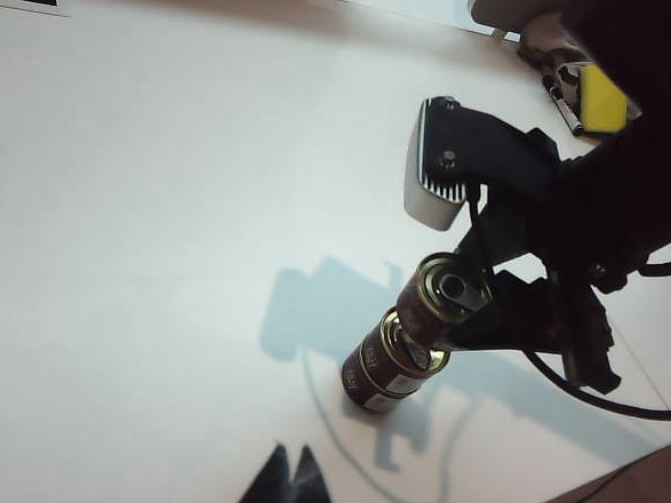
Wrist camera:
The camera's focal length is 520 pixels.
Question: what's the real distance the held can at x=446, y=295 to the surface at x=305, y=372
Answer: Straight line: 13.4 centimeters.

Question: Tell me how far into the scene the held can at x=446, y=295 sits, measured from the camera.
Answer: About 30.6 centimeters from the camera.

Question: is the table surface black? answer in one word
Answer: no

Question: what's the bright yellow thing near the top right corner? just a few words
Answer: a yellow rectangular object

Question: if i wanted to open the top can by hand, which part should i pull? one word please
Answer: tab

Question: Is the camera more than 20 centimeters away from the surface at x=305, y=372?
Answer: yep

